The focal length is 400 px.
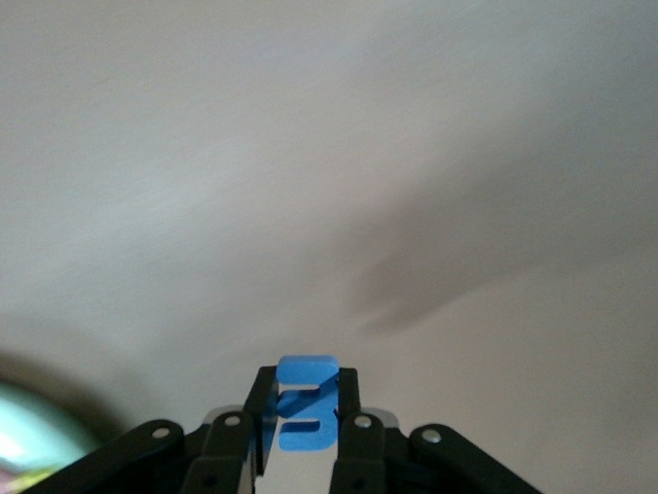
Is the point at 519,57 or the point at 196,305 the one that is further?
the point at 196,305

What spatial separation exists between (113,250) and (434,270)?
171 mm

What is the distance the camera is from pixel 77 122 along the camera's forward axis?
192 mm

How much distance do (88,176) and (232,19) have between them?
0.348ft

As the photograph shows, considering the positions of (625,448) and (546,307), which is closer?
(546,307)

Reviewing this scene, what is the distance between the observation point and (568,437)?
0.233 m

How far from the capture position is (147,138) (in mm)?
192

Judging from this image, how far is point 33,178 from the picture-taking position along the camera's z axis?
0.203m

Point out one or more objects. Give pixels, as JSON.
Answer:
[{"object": "bright blue letter", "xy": [306, 418]}]

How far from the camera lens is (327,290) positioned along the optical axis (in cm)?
21.2

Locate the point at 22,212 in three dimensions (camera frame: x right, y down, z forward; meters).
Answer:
(-0.165, -0.021, 0.210)

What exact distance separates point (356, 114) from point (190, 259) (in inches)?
4.46

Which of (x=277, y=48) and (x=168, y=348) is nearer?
(x=277, y=48)

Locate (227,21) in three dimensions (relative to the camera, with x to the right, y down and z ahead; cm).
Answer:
(-4.6, -10.1, 17.3)

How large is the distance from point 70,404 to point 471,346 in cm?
24.8

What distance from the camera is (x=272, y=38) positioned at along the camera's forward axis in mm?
174

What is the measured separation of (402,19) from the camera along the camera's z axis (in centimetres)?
16.8

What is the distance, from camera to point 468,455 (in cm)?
10.2
